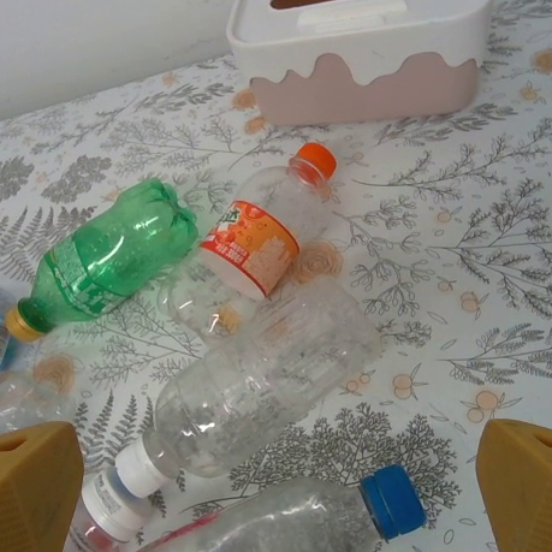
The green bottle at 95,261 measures 5.8 centimetres across.
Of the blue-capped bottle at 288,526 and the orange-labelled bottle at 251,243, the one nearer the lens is the blue-capped bottle.
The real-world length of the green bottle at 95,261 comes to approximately 15.8 centimetres.
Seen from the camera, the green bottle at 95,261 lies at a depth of 32.6 centimetres.
